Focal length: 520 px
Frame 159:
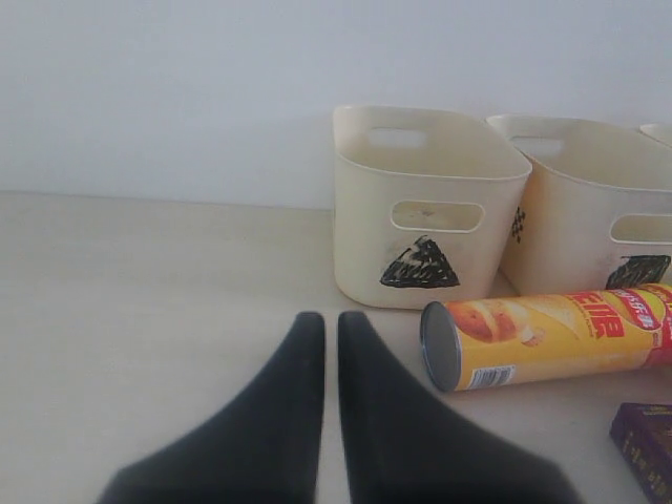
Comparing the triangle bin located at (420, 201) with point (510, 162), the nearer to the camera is the triangle bin located at (420, 201).
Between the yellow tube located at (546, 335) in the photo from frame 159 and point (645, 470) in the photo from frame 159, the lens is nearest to point (645, 470) in the photo from frame 159.
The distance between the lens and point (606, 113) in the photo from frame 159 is 0.653 m.
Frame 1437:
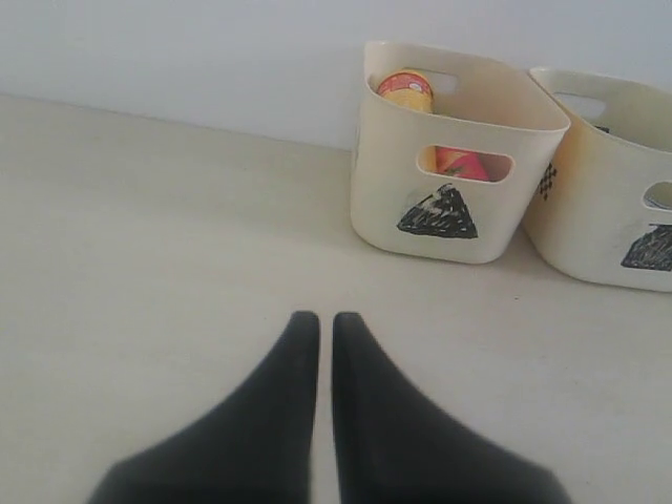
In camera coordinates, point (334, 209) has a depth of 0.549 m.
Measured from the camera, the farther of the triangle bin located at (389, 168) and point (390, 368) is the triangle bin located at (389, 168).
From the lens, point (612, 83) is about 0.620 m away.
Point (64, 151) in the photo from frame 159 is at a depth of 0.656 m.
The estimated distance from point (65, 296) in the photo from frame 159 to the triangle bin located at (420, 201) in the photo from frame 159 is 0.330 m.
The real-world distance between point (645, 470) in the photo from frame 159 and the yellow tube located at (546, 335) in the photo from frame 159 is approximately 0.102 m.
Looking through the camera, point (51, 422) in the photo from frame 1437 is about 0.298 m away.
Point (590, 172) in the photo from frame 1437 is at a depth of 0.446 m.
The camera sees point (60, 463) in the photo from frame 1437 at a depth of 0.279 m.
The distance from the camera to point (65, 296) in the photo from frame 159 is 0.474 m.
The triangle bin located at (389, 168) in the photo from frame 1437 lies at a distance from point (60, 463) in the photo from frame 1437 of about 0.307 m.
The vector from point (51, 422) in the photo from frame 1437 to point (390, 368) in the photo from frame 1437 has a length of 0.284 m.
